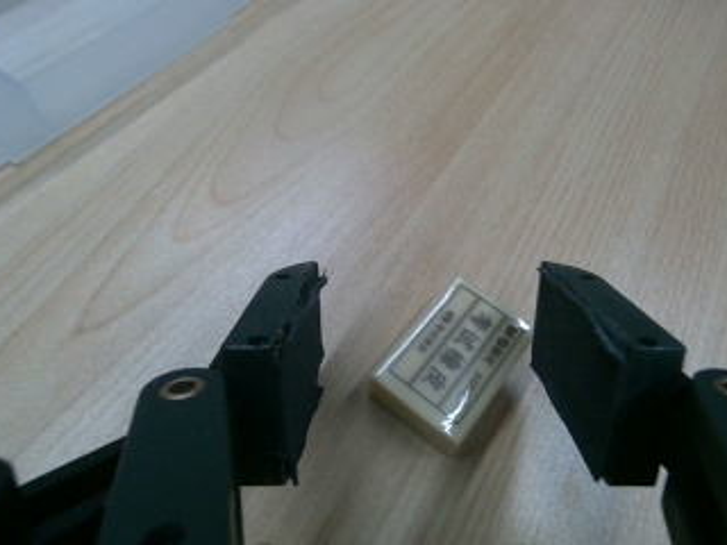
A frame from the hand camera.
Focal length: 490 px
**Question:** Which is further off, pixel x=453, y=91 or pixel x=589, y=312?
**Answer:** Ranking pixel x=453, y=91 and pixel x=589, y=312 by depth, the farther comes out as pixel x=453, y=91.

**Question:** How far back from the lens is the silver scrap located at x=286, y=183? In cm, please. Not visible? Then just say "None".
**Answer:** None

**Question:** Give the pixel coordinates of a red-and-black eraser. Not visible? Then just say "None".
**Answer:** None

